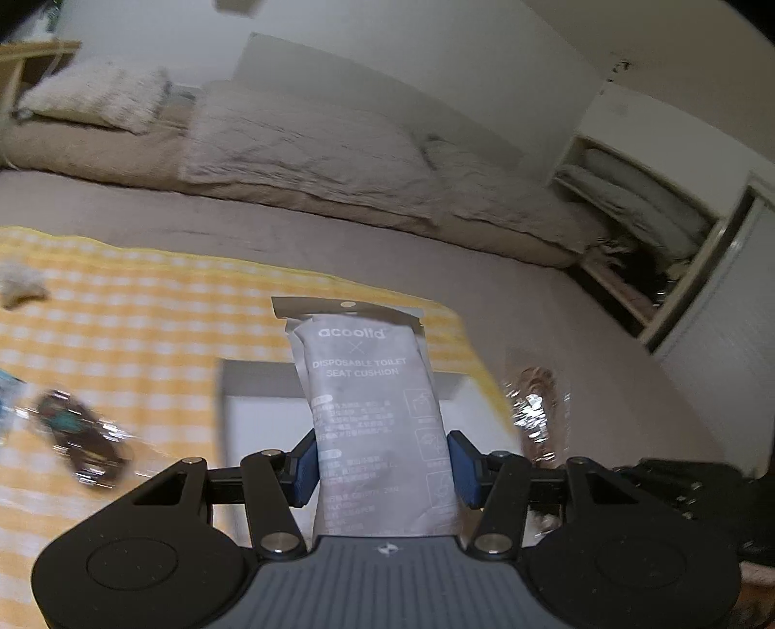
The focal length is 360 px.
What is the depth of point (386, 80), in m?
0.935
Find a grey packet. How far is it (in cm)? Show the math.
Position in the image: (362, 361)
Opposite edges: (314, 424), (438, 402)
Span in the image = √((438 - 314)² + (424 - 402)²) = 126 px
Actual span ≈ 5.0 cm
Distance from the camera = focal length · actual span / span in the image = 360 · 5.0 / 126 = 14.3 cm
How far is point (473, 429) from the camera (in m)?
0.447
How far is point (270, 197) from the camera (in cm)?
73.2
